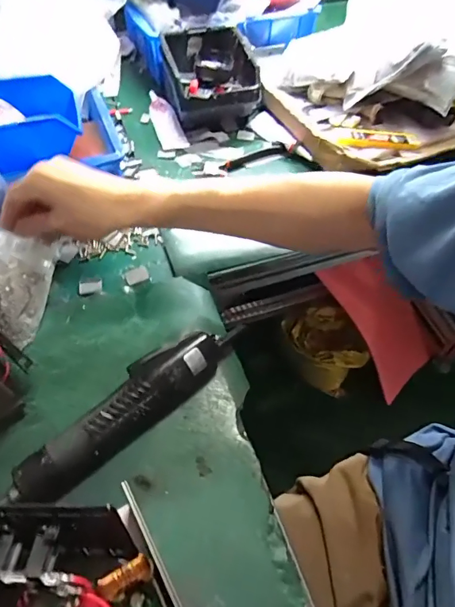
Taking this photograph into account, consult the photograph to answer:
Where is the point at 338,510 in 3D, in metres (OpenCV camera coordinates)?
(0.116, 0.216, 0.464)

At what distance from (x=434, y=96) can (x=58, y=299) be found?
21.28 inches

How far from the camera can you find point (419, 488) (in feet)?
1.432

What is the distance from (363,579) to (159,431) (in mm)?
240

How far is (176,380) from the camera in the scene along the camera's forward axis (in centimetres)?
39.5

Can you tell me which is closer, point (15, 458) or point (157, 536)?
point (157, 536)

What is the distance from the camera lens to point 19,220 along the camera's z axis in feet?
1.375

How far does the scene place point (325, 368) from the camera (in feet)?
3.896

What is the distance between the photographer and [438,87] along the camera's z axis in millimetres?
578

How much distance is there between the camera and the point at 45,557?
0.892ft

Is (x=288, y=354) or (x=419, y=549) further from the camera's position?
(x=288, y=354)

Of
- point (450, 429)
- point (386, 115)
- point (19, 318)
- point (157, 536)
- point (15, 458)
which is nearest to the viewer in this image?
point (157, 536)

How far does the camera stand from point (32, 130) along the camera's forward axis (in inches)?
18.11

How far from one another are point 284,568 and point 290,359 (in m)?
0.884

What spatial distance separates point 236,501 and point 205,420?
7.4cm

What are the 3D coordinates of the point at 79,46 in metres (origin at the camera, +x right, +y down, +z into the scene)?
(-0.231, -0.401, 0.690)

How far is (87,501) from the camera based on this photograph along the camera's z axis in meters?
0.358

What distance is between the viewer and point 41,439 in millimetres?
396

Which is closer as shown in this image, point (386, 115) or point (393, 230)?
point (393, 230)

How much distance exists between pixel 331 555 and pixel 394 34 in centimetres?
91.7

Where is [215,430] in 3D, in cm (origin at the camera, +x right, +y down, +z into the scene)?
(-1.1, 11.5, 39.9)

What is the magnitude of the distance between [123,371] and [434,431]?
36.2 cm

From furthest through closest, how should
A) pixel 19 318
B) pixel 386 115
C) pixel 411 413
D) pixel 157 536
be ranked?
pixel 411 413, pixel 386 115, pixel 19 318, pixel 157 536
